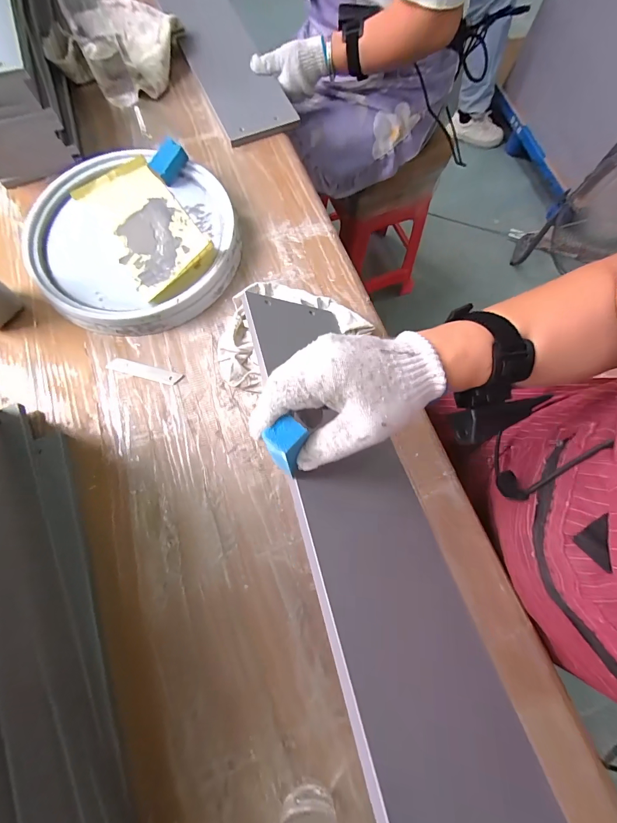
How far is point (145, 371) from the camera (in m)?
0.455
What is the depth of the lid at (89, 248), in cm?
49.4
